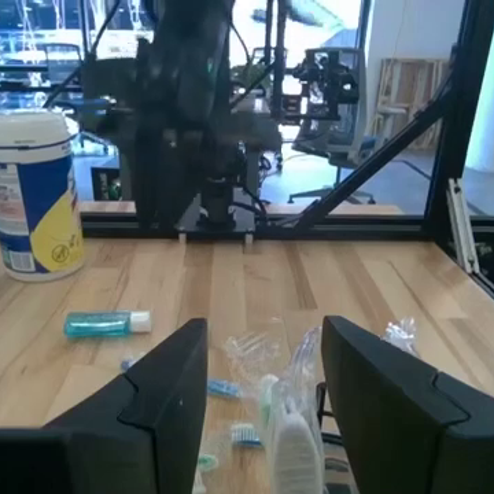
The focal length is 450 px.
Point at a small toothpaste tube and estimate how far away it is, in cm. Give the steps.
Position in the image: (114, 323)
Edges: (65, 325), (150, 322)
Span in the image = sqrt((150 - 65)**2 + (325 - 322)**2) = 85 px
Real span ~ 9.0 cm
Distance from the camera = focal length * real span / span in the image = 450 * 9.0 / 85 = 47.6 cm
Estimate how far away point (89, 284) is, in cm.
58.7
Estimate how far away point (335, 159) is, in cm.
305.1
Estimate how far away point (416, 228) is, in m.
0.742
